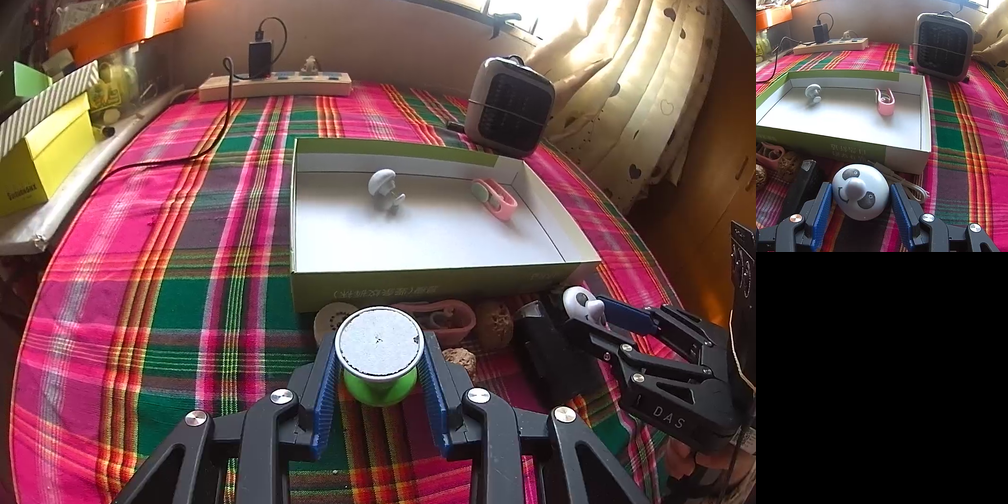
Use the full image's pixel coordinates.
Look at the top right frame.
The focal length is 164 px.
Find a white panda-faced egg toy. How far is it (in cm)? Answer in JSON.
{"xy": [860, 194], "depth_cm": 10.6}
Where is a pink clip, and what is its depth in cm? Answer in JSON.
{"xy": [771, 154], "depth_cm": 16.5}
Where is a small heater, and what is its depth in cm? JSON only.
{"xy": [944, 47], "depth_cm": 23.2}
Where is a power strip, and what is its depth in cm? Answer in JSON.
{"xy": [832, 44], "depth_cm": 43.5}
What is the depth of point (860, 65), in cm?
33.4
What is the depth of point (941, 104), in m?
0.226
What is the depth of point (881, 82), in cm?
23.9
